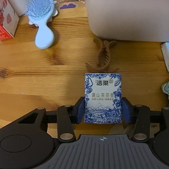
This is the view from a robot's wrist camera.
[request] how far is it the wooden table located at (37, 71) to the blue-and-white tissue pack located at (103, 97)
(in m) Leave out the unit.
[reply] 0.121
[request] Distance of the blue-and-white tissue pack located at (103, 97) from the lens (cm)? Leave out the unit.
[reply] 14.0
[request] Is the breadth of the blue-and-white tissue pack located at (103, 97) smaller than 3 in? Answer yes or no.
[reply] yes
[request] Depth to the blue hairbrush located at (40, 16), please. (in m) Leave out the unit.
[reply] 0.193
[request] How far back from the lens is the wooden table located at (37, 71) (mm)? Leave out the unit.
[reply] 184
